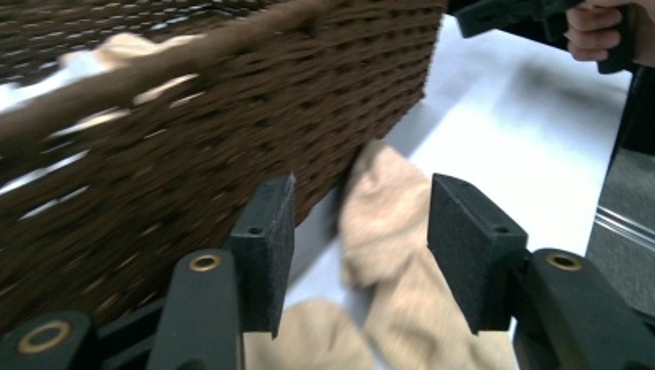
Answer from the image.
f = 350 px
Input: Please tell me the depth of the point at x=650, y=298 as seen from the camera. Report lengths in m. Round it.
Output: 0.90 meters
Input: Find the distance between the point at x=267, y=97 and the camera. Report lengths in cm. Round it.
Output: 13 centimeters
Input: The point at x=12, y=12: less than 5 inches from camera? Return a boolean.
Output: false
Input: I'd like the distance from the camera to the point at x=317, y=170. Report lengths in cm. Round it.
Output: 20 centimeters
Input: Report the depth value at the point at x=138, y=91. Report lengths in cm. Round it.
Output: 9 centimeters
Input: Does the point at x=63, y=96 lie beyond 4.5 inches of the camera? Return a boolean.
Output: false
